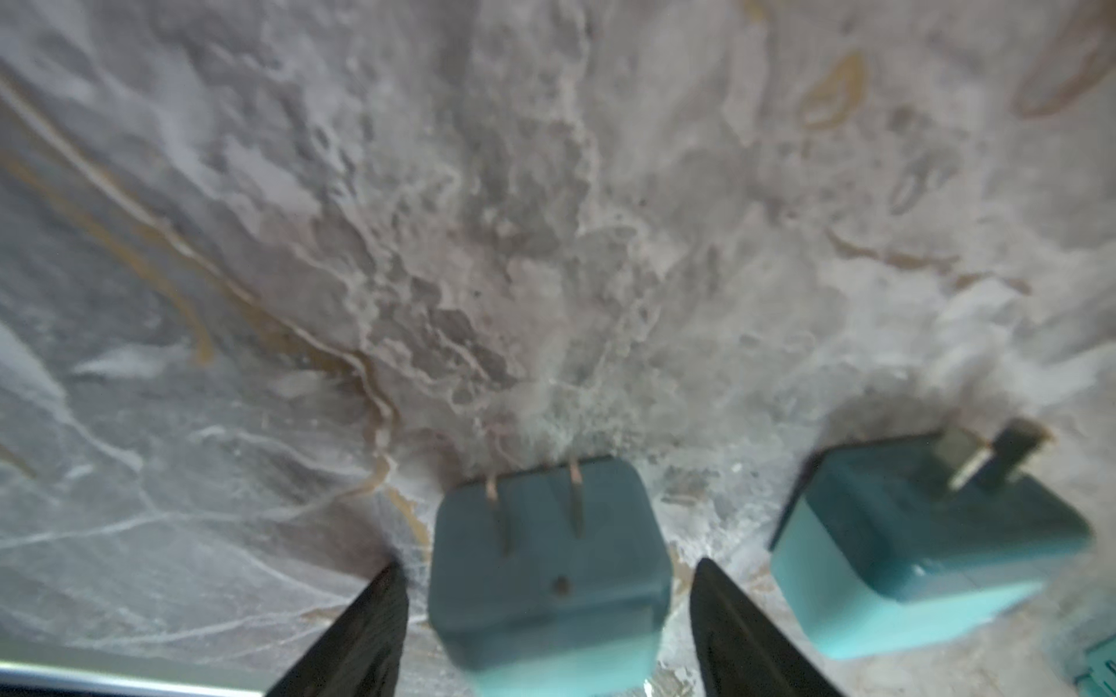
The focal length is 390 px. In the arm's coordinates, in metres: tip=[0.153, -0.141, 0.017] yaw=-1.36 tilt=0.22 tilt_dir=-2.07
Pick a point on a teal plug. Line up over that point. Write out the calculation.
Teal plug: pixel (547, 574)
Where the gripper would land: (544, 550)
Gap right in the picture: about -0.003 m
Gap up in the picture: about 0.026 m (measured in the arm's xy plane; from this camera angle, the point appears below the landing spot)
Picture right, in the arm's axes = (cos(yaw), sin(yaw)) = (cos(-1.36), sin(-1.36)) = (0.209, -0.978)
Picture up, in the arm's axes = (-sin(yaw), cos(yaw)) = (0.978, 0.209)
Move = gap right * picture right + gap up * picture up = -0.003 * (0.209, -0.978) + 0.026 * (0.978, 0.209) = (0.025, 0.008) m
New position = tip + move = (0.153, -0.141) + (0.025, 0.008) = (0.178, -0.133) m
Length of the move = sqrt(0.025^2 + 0.008^2) = 0.026 m
Lined up already (within 0.02 m)? 0.026 >= 0.02, so no
